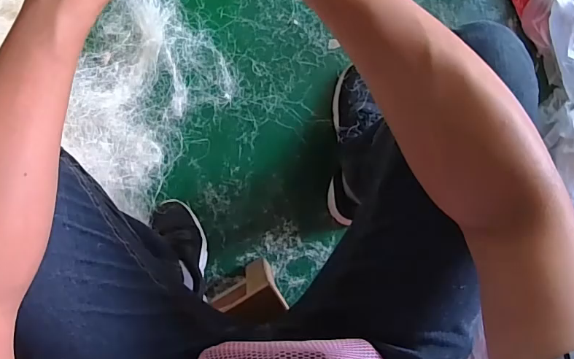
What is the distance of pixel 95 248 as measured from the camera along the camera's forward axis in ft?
1.117

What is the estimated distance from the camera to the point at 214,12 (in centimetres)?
77.9

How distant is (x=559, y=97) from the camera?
901 millimetres

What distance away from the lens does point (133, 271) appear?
37.0 centimetres

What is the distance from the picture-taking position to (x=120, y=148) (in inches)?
27.07

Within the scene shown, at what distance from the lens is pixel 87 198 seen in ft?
1.142

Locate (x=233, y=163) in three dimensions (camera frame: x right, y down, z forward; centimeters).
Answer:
(-9.8, -3.0, 82.0)

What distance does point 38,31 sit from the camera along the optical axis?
238 millimetres

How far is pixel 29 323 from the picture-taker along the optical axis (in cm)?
30.4

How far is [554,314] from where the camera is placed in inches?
8.75
